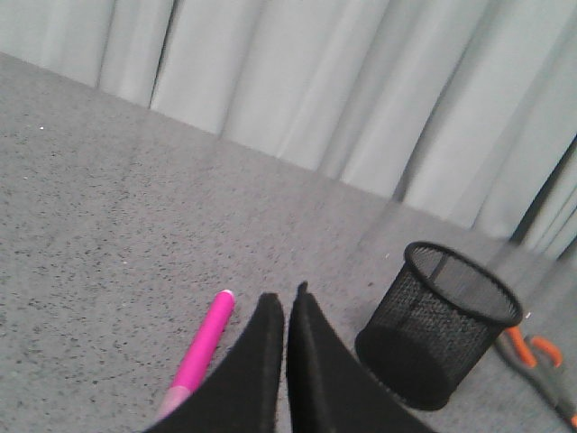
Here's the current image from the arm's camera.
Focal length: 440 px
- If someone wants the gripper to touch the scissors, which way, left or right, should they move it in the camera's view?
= right
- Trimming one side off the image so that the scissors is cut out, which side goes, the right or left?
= right
